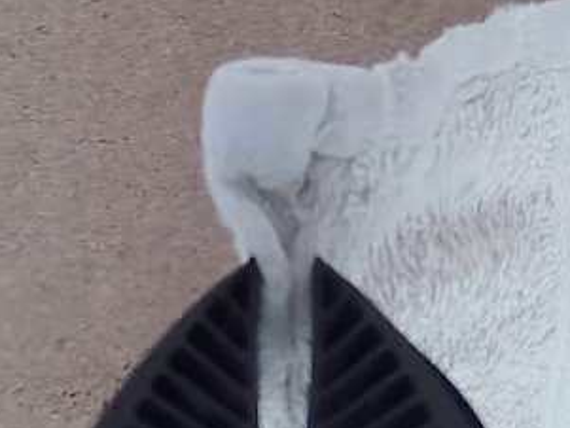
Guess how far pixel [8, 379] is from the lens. About 23.5 cm
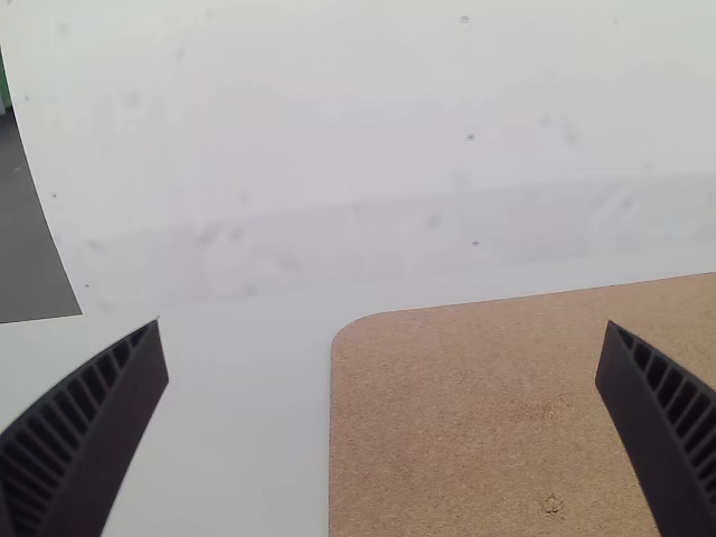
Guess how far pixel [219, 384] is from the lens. About 40.9 cm
